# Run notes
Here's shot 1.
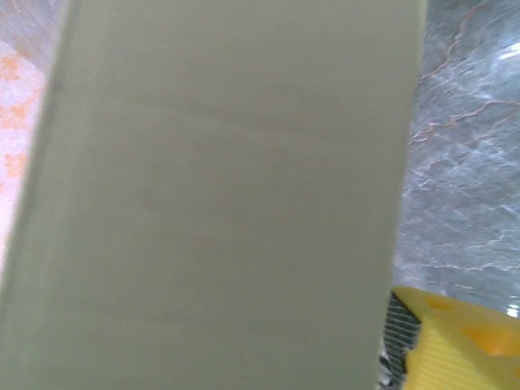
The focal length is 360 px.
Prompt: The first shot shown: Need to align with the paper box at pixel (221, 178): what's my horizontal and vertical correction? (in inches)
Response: Shift 0.2 in left and 1.8 in up.

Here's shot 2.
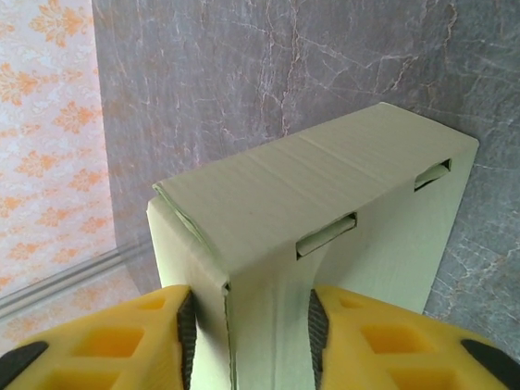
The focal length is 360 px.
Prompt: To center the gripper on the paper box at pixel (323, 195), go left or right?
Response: Easy: right.

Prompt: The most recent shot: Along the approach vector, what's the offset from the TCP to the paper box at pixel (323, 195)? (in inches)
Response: The paper box at pixel (323, 195) is 0.5 in ahead.

